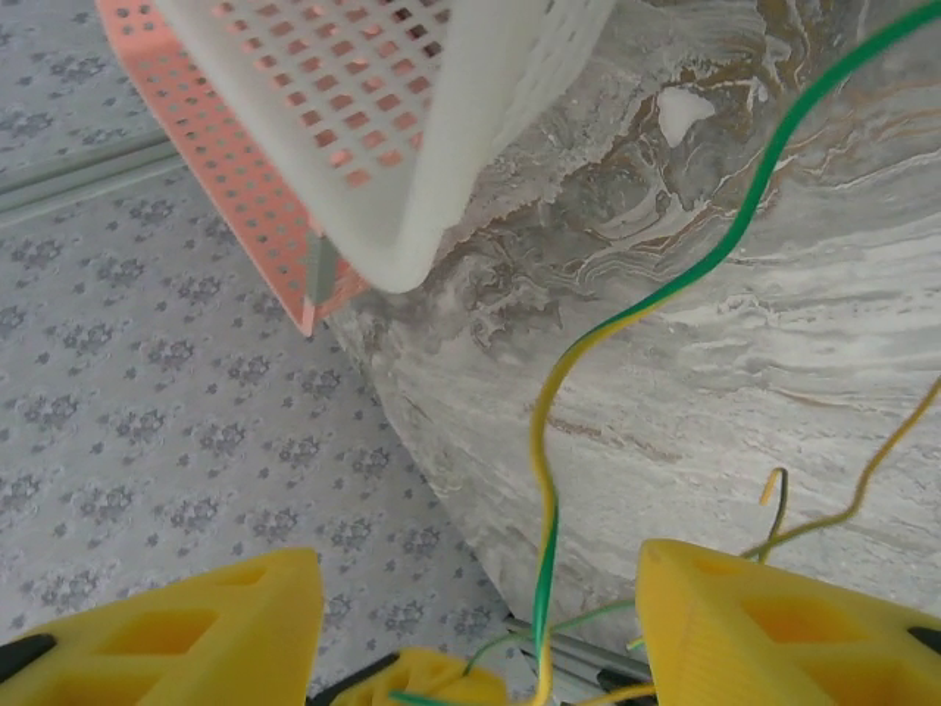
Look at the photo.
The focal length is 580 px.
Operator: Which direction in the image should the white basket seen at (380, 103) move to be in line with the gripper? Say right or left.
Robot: Right.
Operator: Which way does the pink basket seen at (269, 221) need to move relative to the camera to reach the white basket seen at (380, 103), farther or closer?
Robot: Closer.
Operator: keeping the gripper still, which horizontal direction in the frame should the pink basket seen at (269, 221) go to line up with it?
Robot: Right.
